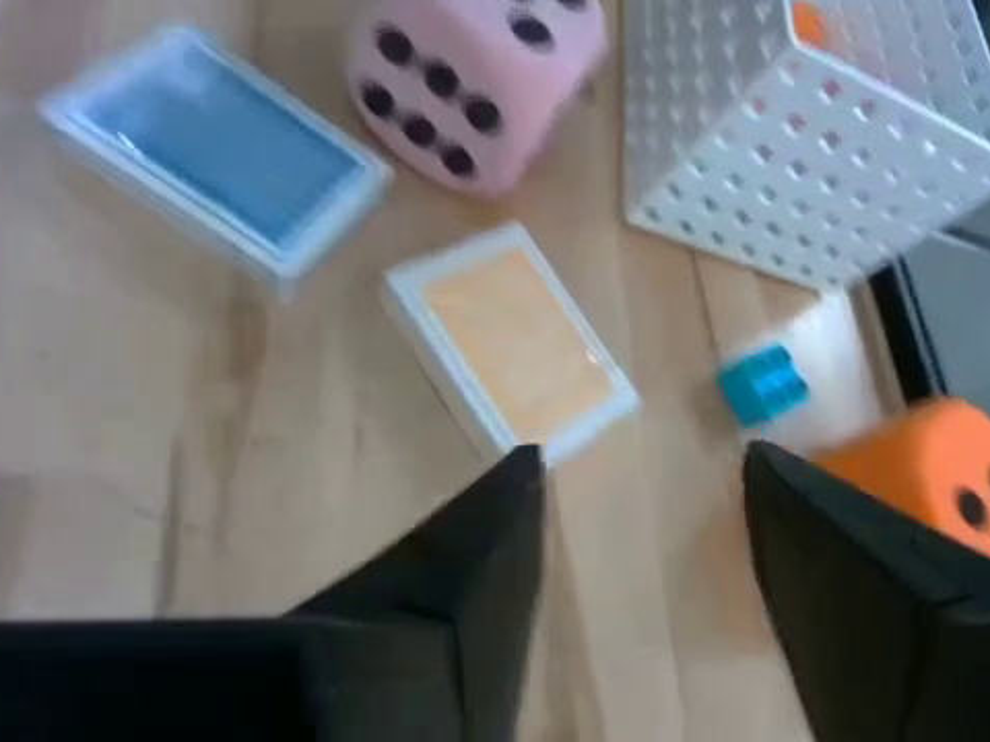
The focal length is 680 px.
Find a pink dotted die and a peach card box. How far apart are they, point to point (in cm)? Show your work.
Pink dotted die: pixel (469, 69), depth ≈ 23.8 cm
Peach card box: pixel (529, 380), depth ≈ 25.6 cm
Difference across the image ≈ 11.2 cm
Depth difference = 25.6 - 23.8 = 1.8 cm
Straight-line distance = sqrt(difference across the image^2 + depth difference^2) = sqrt(11.2^2 + 1.8^2) = 11.3 cm
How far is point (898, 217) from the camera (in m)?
0.33
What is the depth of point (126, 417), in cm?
20.6
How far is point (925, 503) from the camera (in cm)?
24.8
